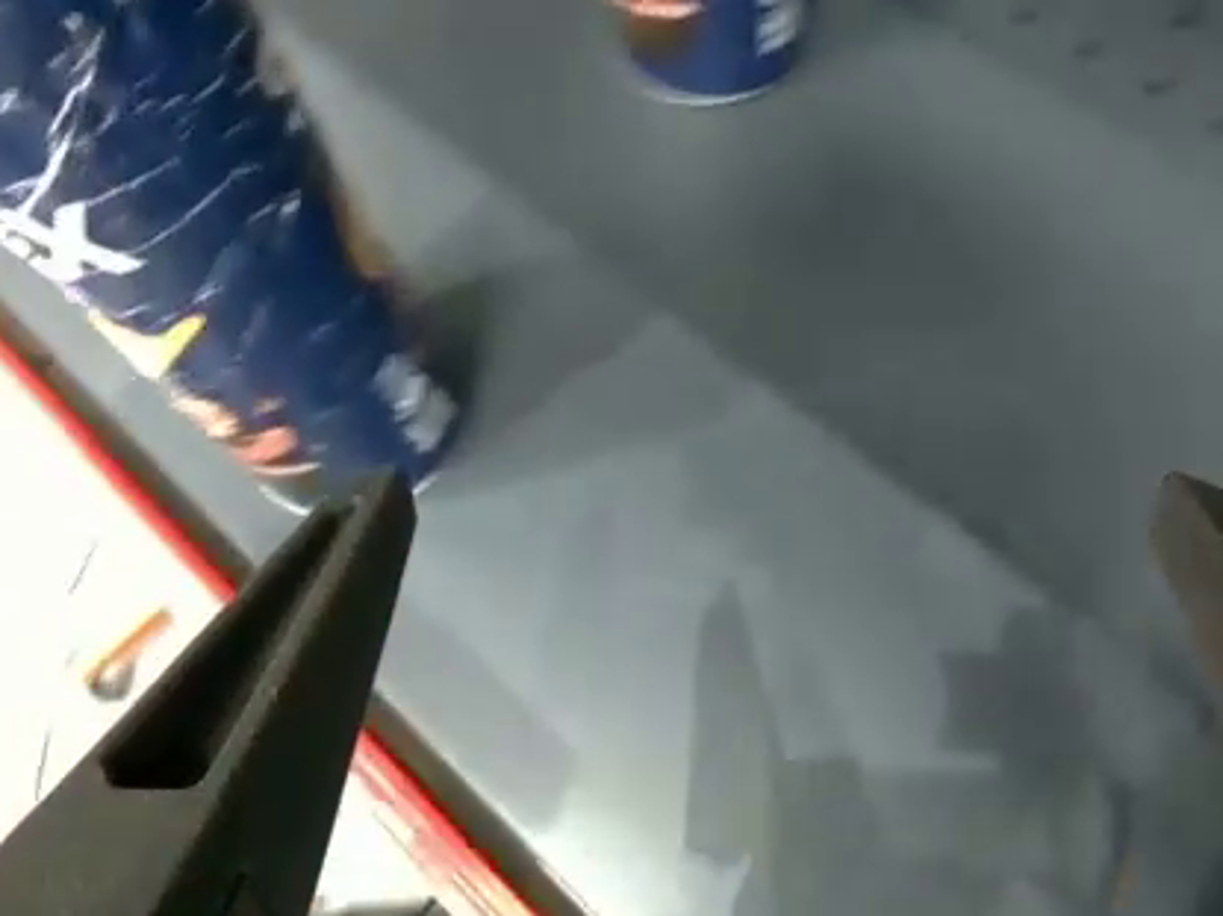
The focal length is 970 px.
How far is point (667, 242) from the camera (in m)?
0.32
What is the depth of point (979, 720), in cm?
25.3
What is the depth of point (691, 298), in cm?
30.8
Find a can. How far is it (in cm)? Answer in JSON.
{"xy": [98, 119], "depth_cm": 16.1}
